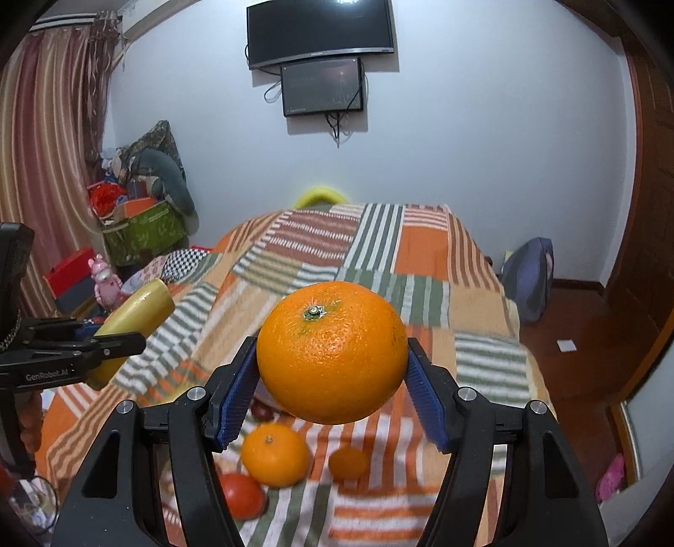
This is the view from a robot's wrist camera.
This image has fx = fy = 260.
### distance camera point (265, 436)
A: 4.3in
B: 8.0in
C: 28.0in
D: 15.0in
B: 8.0in

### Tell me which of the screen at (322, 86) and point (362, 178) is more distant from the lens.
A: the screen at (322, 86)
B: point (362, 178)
B: point (362, 178)

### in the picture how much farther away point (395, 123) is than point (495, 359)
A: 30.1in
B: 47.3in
A: 30.1in

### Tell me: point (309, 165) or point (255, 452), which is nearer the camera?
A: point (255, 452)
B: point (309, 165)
A: point (255, 452)

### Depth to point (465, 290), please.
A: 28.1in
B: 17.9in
B: 17.9in

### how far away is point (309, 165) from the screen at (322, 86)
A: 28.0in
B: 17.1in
B: 17.1in

